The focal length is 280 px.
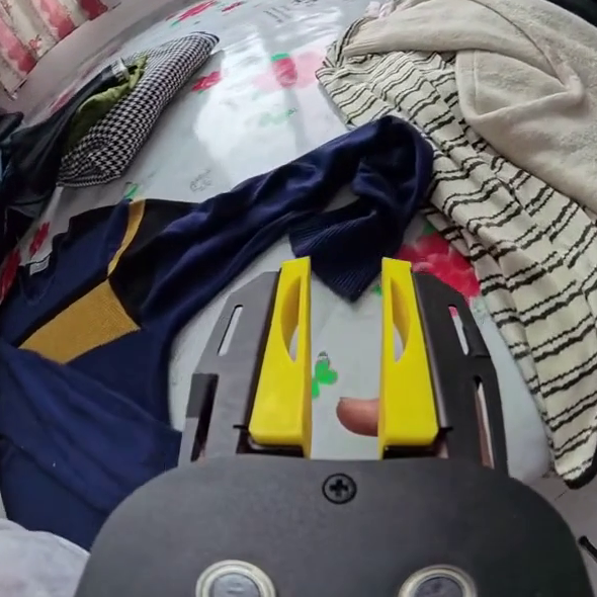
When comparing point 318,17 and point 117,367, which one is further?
point 318,17

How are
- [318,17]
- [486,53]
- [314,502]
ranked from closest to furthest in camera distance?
[314,502], [486,53], [318,17]

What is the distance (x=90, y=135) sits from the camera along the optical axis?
0.466 m

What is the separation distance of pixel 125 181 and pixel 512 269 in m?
0.712

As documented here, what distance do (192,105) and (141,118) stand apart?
135 millimetres

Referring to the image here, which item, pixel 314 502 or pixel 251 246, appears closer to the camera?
pixel 314 502

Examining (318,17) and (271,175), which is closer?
(271,175)

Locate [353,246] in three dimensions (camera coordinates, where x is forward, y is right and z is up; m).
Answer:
(0.319, 0.063, 0.060)

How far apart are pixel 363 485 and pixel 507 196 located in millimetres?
357

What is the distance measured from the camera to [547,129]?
252 mm

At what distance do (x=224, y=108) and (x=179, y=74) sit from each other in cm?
23.2

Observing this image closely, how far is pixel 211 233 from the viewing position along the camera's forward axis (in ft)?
1.257

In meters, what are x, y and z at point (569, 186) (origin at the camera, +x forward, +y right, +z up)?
(0.245, 0.353, 0.138)

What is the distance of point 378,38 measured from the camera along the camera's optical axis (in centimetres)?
40.1

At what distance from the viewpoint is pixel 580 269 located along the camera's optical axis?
217 mm

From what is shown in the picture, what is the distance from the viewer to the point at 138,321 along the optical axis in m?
0.387

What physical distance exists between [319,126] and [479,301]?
372mm

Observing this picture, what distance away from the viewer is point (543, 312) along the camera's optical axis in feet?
0.727

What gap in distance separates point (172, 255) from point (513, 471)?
1.668ft

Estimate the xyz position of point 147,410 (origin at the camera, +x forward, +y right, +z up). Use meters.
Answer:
(0.337, -0.200, -0.149)

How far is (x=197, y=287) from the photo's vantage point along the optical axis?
375mm

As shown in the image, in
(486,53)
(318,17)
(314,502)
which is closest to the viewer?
(314,502)

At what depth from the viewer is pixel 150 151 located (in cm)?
55.0
